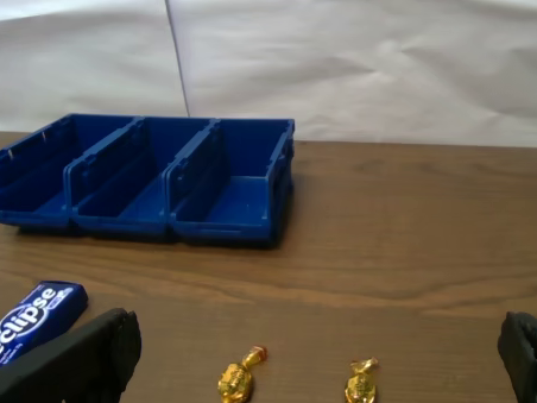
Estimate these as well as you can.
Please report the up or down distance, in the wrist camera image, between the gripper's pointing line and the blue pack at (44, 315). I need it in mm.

136 mm down

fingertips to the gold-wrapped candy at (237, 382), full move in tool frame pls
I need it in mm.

58 mm left, 153 mm down and 89 mm forward

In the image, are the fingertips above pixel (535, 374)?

yes

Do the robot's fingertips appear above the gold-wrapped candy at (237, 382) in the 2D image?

yes

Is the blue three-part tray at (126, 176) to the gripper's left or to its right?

left

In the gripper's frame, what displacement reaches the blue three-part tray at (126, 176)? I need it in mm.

228 mm left, 116 mm down and 316 mm forward

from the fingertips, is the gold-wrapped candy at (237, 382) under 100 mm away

no

